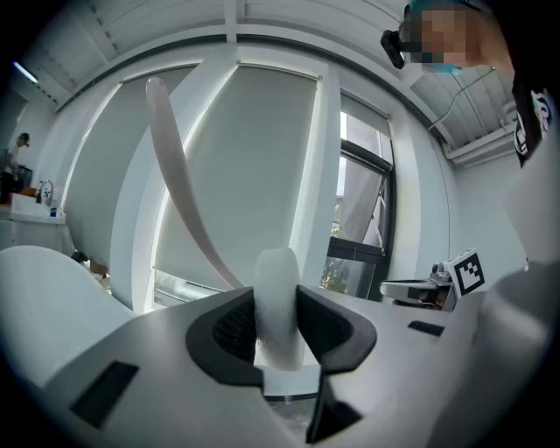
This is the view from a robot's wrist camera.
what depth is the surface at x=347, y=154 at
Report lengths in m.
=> 1.015 m
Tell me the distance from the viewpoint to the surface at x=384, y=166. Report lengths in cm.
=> 101.6 cm
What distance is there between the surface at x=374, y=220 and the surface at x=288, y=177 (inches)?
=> 38.4 in
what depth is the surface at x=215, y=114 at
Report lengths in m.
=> 0.735 m
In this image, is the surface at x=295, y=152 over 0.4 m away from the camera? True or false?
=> True
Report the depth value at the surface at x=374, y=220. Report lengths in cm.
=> 113.0 cm
